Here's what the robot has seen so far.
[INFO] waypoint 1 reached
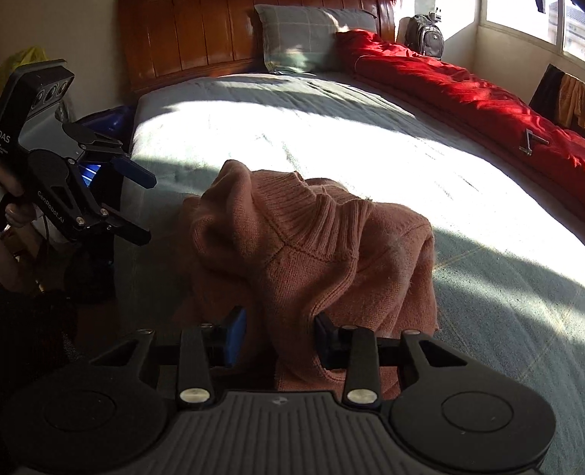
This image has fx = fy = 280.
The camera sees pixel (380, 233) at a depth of 0.216 meters.
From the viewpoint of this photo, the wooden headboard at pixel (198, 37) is 1.025 meters away.
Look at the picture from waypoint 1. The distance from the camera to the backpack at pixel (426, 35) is 1.362 meters.
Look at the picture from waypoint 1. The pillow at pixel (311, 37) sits 1.094 meters from the camera.
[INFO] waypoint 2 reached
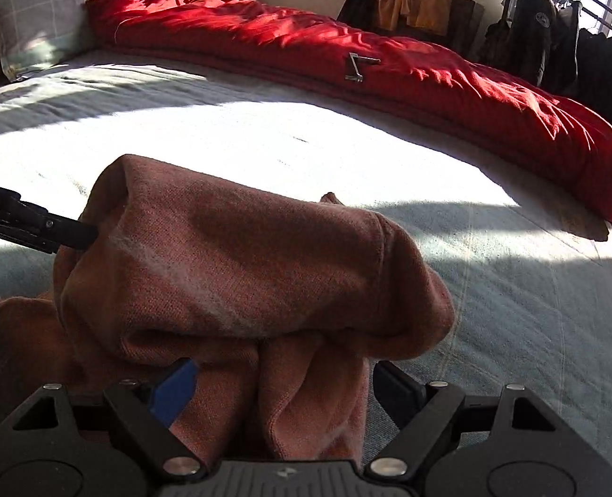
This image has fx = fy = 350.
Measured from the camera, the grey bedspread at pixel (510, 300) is 0.412 meters away.
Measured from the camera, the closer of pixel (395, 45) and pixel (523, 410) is pixel (523, 410).
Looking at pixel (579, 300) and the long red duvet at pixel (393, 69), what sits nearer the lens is pixel (579, 300).
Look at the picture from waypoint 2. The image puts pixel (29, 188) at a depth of 0.414 meters.
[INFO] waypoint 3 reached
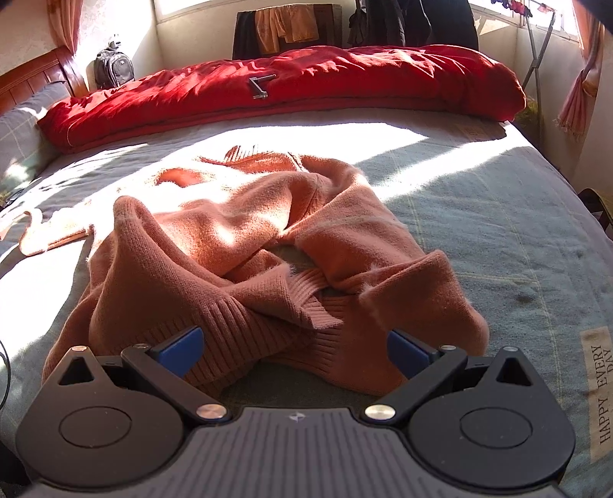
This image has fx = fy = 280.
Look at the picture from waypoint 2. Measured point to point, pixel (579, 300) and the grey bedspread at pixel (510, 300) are 0.180 meters apart.
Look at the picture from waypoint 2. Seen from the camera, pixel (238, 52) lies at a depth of 0.790 meters.
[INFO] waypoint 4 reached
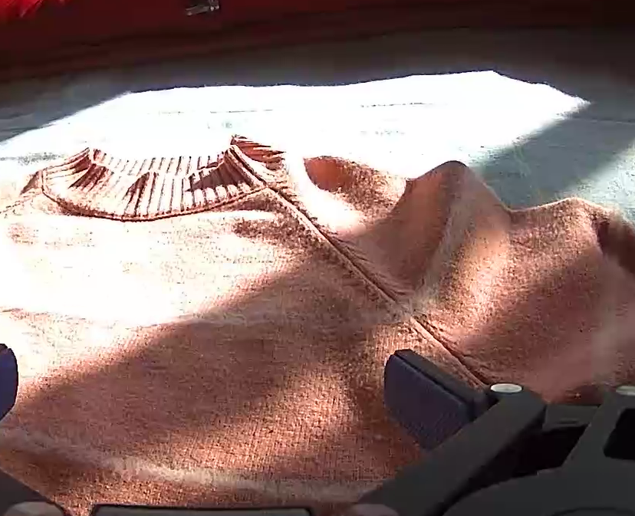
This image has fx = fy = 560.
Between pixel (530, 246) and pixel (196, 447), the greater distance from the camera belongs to pixel (530, 246).
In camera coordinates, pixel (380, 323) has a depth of 0.256 meters.
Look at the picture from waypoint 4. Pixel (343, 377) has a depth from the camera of 0.237 meters.
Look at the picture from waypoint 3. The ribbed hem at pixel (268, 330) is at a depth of 0.202 meters.
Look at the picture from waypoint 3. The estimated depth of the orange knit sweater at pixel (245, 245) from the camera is 0.278 meters.
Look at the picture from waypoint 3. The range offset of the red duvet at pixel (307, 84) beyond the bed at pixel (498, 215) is 0.289 meters.
